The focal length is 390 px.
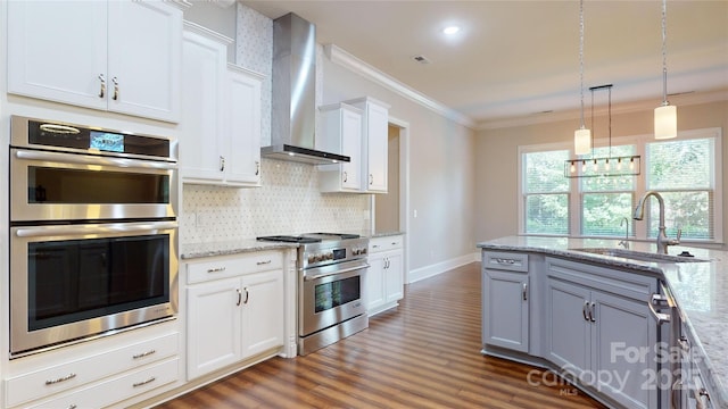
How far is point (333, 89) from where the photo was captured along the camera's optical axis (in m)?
4.58

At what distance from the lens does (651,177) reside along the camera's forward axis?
6.64m

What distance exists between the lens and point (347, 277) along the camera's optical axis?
370 cm

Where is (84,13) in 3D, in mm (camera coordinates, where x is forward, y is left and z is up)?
(2002, 1443, 991)

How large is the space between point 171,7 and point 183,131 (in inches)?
31.0

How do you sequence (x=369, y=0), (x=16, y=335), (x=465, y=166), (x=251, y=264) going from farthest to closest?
(x=465, y=166) > (x=369, y=0) > (x=251, y=264) > (x=16, y=335)

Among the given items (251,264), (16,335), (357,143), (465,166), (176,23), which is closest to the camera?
(16,335)

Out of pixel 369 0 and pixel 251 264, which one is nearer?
pixel 251 264

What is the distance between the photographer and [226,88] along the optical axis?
3.02 m

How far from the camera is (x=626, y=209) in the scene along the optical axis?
6859 millimetres

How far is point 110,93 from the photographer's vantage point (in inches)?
82.5

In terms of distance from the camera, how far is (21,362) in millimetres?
1801

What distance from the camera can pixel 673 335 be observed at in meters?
1.70

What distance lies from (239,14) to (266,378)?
306 centimetres

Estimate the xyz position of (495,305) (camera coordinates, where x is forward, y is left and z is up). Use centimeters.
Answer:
(309, -105, -80)

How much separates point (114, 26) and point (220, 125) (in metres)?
0.95

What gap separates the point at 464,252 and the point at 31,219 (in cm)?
724

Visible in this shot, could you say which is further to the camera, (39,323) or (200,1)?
(200,1)

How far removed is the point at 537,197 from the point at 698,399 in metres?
7.29

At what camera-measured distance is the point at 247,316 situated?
284 centimetres

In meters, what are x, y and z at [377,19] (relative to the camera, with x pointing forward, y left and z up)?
(3.75, -0.13, 1.79)

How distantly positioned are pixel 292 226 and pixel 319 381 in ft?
5.70

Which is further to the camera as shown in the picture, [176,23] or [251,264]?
[251,264]
